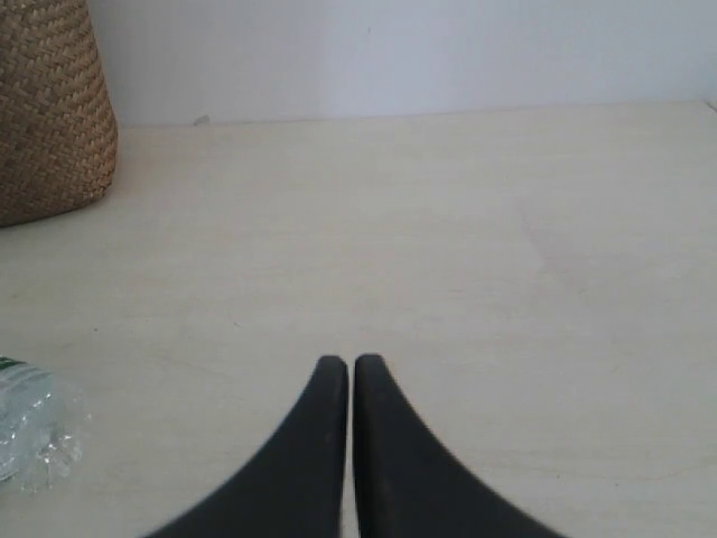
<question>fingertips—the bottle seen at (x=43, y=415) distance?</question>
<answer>293 millimetres</answer>
